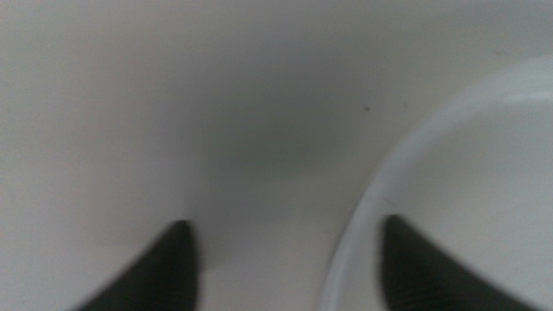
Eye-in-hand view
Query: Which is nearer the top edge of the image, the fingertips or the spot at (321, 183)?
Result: The spot at (321, 183).
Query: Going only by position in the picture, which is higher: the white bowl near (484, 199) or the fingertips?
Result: The white bowl near (484, 199).
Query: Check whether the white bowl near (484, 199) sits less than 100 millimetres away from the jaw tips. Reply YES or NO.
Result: YES.
